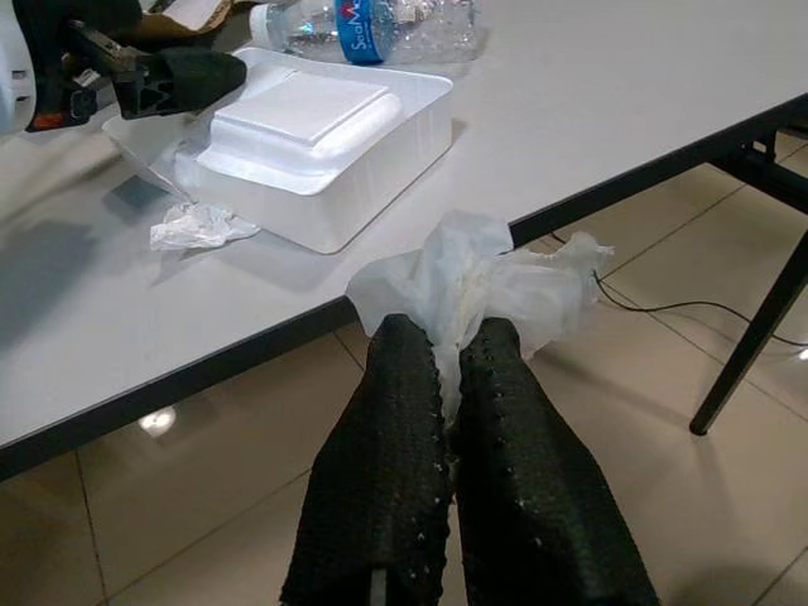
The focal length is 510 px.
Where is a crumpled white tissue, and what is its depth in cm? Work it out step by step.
Location: (472, 278)
Opposite edges: (438, 225), (535, 350)
Span in the image = √((535 - 438)² + (350 - 225)²) = 158 px
Real span ≈ 2.9 cm
Depth = focal length · real span / span in the image = 510 · 2.9 / 158 = 9.4 cm
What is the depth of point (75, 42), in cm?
20.8
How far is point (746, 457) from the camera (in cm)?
82.3
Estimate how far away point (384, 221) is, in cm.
23.2
